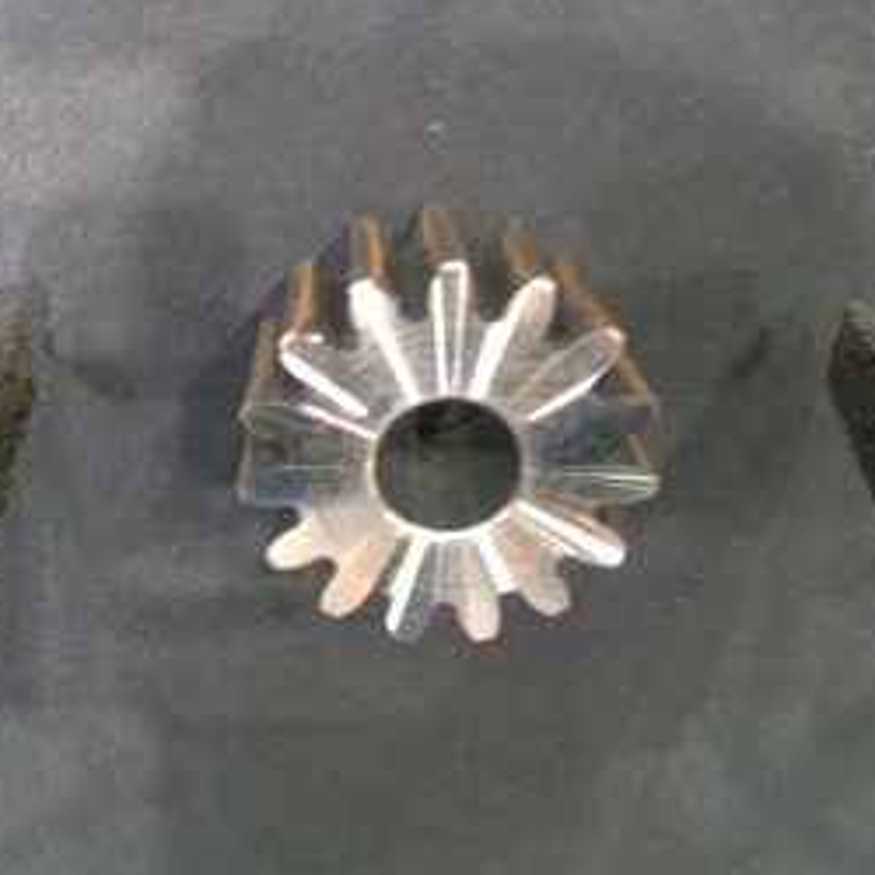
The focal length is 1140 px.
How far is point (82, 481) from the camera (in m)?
0.142
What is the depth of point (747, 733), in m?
0.155
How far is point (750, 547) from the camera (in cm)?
14.3
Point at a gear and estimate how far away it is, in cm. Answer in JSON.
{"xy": [400, 467], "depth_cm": 12.0}
